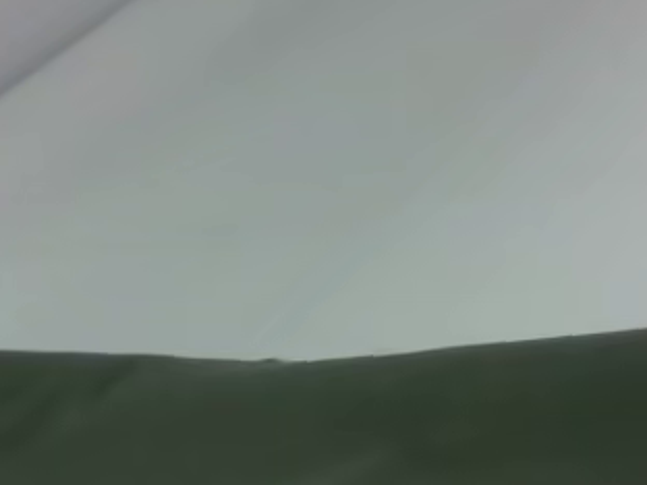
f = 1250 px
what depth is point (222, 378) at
44.2 centimeters.
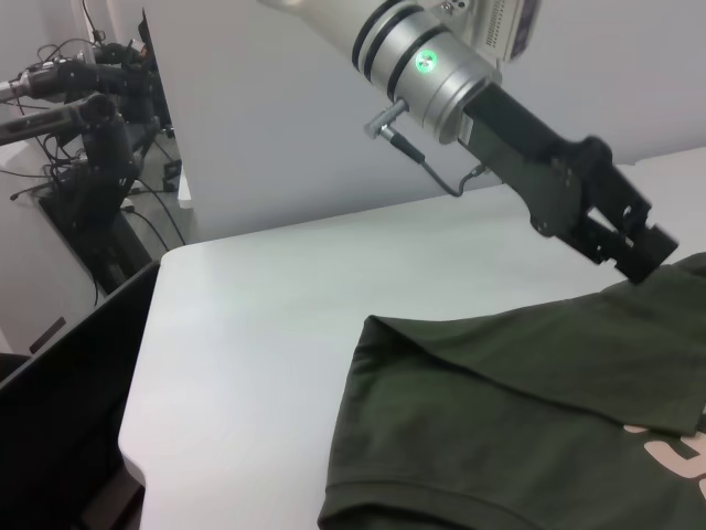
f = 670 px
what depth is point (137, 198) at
186.6 centimeters.
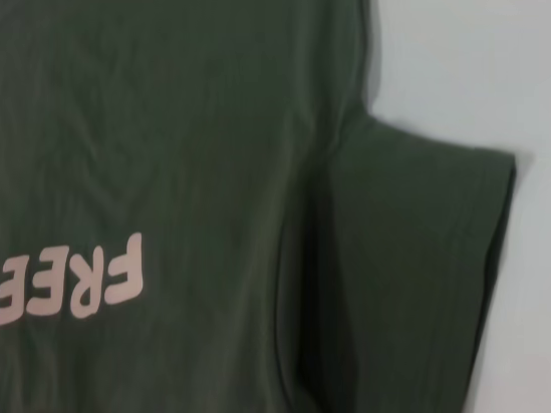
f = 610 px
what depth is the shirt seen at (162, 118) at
46.6 centimeters.
